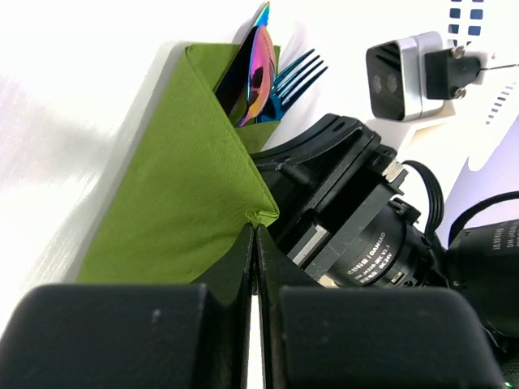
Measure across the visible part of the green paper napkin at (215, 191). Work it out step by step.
Physical span ≈ 7.9 cm
Edges: (135, 153), (274, 220)
Apparent span = √((274 − 135)² + (220 − 153)²) = 154 px
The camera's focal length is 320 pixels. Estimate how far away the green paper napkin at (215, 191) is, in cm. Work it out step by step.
Distance from the camera = focal length × physical span ÷ apparent span = 320 × 7.9 ÷ 154 = 16.4 cm
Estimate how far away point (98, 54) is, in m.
0.142
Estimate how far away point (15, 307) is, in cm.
15.2
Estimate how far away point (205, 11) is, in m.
0.170
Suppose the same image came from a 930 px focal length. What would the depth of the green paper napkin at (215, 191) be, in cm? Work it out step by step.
Distance from the camera = focal length × physical span ÷ apparent span = 930 × 7.9 ÷ 154 = 47.7 cm
